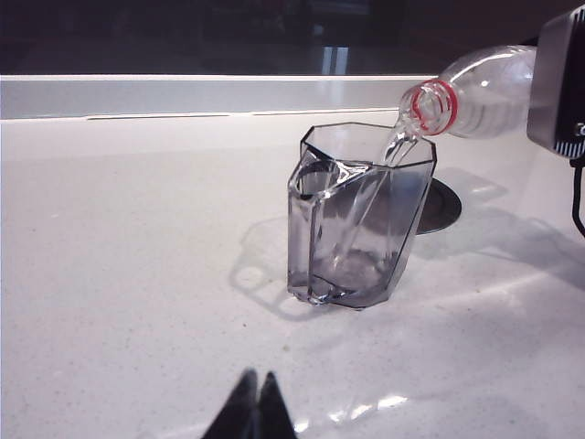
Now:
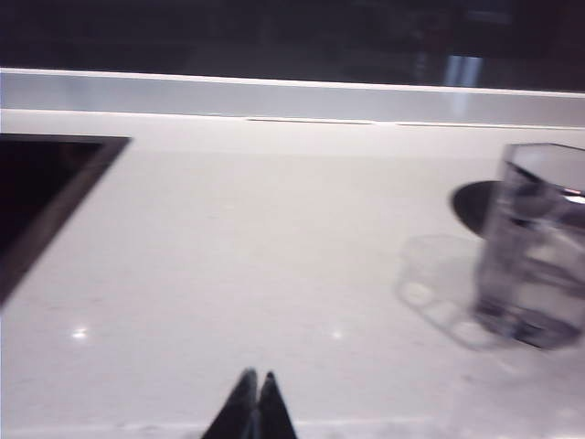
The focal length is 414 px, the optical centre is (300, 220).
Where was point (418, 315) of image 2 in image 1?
[248, 297]
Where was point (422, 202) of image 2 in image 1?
[268, 188]
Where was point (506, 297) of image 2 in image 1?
[310, 267]
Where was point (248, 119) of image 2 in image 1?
[89, 118]
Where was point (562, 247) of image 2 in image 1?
[346, 215]
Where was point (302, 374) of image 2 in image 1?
[116, 378]
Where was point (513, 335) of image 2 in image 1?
[329, 300]
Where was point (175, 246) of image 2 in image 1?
out of view
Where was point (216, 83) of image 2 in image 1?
[48, 82]
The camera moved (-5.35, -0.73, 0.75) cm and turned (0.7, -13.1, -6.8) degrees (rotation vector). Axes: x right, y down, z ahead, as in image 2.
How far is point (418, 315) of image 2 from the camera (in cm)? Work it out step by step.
Match in image 1: (248, 297)
Lens distortion: small
With the camera's turn undone = (248, 297) rotated by (-0.7, 13.1, 6.8) degrees = (334, 301)
Shift in x = 334 - 418 = -84 px
Pixels from centre = 334 - 300 = 34 px
Depth = (focal length * move right - pixels from centre * move ahead) / shift = (414 * (-5.35) - 34 * 0.75) / (-84) = (-2214.9 - 25.5) / (-84) = -2240.4 / (-84) = 26.7 cm
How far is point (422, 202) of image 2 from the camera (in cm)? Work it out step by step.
Match in image 1: (268, 188)
Lens distortion: small
With the camera's turn undone = (268, 188) rotated by (-0.7, 13.1, 6.8) degrees = (367, 195)
Shift in x = 367 - 422 = -55 px
Pixels from centre = 367 - 300 = 67 px
Depth = (focal length * move right - pixels from centre * move ahead) / shift = (414 * (-5.35) - 67 * 0.75) / (-55) = (-2214.9 - 50.25) / (-55) = -2265.15 / (-55) = 41.2 cm
